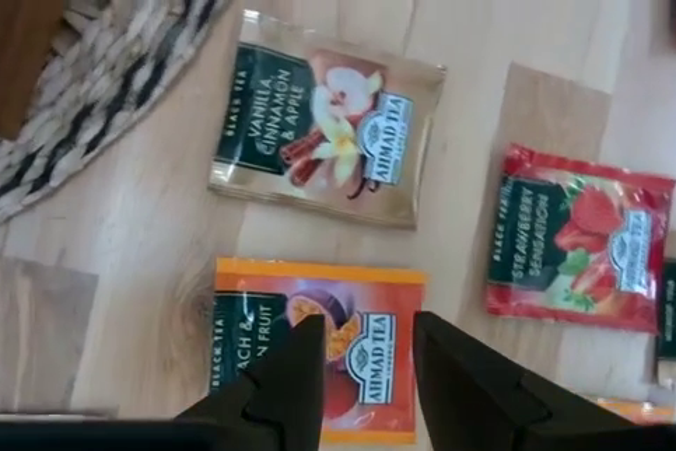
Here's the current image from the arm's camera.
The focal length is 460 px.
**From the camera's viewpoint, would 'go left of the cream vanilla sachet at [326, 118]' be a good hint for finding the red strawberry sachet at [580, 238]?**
No

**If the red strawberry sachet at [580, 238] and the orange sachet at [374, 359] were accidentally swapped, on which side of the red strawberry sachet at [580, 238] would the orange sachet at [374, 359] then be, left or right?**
Right

